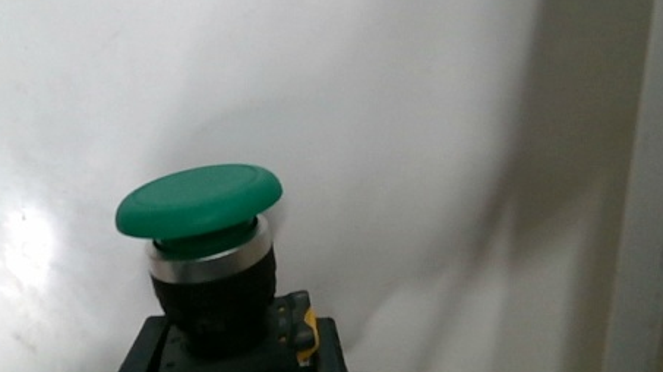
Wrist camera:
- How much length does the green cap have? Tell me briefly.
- Around 3.8 cm, longest side.
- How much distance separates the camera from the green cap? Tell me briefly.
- About 12.7 cm.
